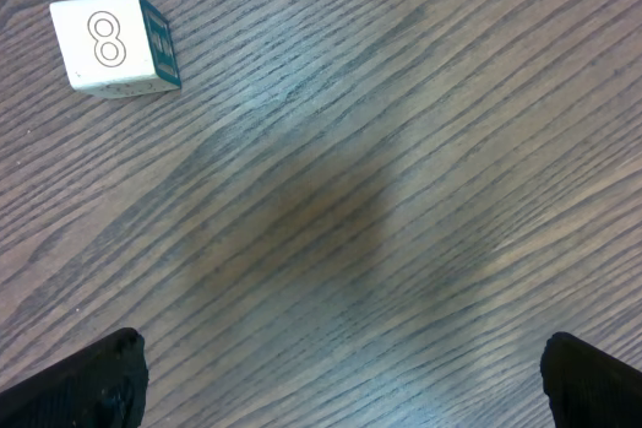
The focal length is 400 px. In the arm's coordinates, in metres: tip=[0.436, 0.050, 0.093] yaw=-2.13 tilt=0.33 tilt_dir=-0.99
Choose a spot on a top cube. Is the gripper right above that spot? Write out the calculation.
Top cube: at (113, 31)
Going straight down, the gripper lands at: (325, 251)
Gap right in the picture ≈ -0.076 m
Gap up in the picture ≈ 0.090 m
Picture right, in the arm's axes = (cos(yaw), sin(yaw)) = (cos(-2.13), sin(-2.13)) = (-0.531, -0.848)
Picture up, in the arm's axes = (-sin(yaw), cos(yaw)) = (0.848, -0.531)
Move = gap right * picture right + gap up * picture up = -0.076 * (-0.531, -0.848) + 0.090 * (0.848, -0.531) = (0.117, 0.017) m
New position = tip + move = (0.436, 0.050) + (0.117, 0.017) = (0.553, 0.067) m
Length of the move = sqrt(0.117^2 + 0.017^2) = 0.118 m
Lined up (within 0.02 m)? 0.118 >= 0.02, so no
